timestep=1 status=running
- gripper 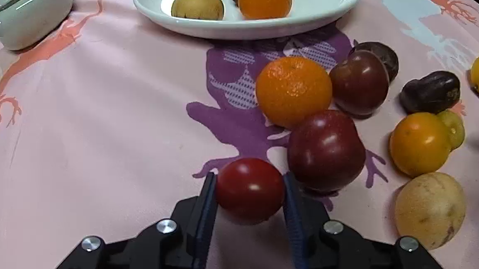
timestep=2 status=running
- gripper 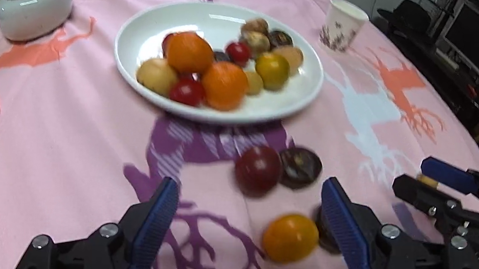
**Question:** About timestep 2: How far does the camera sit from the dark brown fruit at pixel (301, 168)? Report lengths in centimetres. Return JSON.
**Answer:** {"answer_cm": 21.0}

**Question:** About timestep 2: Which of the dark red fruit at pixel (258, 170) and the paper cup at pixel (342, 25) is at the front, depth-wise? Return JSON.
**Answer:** {"answer": "dark red fruit"}

